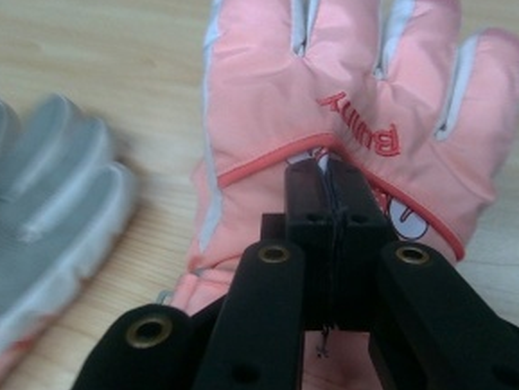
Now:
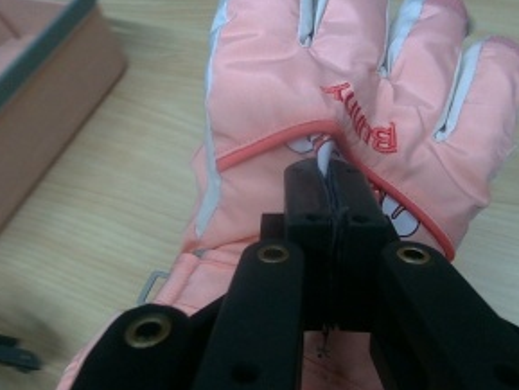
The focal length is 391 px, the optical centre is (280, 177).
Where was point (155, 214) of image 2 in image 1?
out of view
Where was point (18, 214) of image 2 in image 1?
out of view
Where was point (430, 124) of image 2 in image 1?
moved
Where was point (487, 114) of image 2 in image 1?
moved
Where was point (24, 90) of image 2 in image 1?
out of view
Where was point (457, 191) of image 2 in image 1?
moved
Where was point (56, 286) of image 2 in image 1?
out of view
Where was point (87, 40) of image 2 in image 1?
out of view
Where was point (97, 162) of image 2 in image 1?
out of view
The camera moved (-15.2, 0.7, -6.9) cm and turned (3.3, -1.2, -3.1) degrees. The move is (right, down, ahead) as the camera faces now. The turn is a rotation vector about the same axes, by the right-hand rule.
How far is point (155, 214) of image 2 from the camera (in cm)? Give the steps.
Match in image 1: out of view, so can't triangulate
Depth ≈ 29.6 cm
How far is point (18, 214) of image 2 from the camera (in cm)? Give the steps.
Match in image 1: out of view, so can't triangulate
Depth ≈ 31.3 cm
